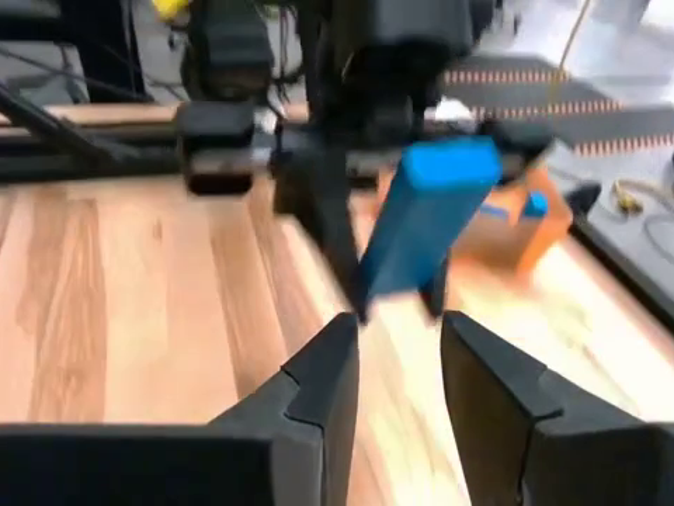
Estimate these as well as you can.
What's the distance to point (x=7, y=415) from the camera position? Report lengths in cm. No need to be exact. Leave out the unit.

30

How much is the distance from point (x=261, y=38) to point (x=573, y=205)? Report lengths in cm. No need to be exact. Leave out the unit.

40

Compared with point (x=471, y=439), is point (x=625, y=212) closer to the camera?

no

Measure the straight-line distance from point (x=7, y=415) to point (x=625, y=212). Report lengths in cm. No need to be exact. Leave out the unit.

258

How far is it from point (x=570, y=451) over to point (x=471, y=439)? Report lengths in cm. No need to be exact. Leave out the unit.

3

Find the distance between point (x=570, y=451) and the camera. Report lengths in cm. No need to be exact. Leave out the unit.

5

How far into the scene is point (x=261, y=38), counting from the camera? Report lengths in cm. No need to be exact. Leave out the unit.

43

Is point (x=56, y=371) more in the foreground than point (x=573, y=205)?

yes

